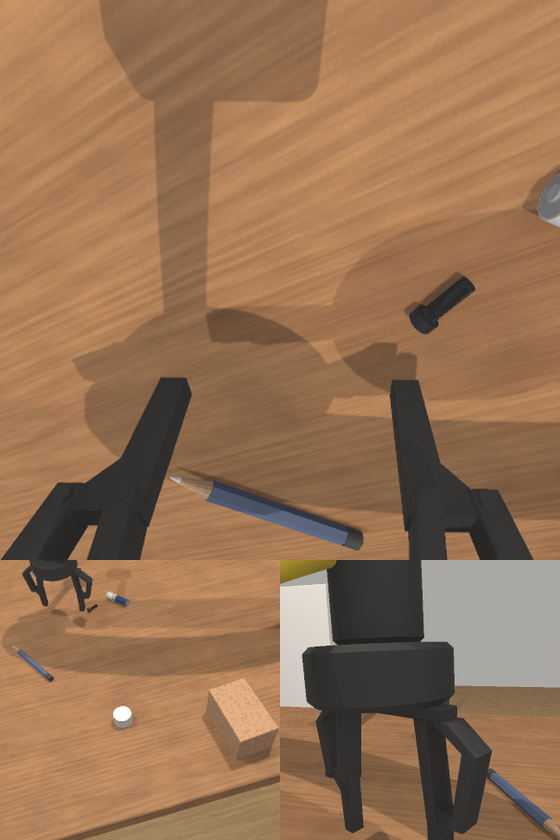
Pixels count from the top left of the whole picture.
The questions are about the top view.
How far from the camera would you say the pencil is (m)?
0.234 m

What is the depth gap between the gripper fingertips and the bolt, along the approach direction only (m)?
0.013 m

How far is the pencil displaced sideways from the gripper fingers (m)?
0.018 m left

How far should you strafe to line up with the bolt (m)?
0.049 m right

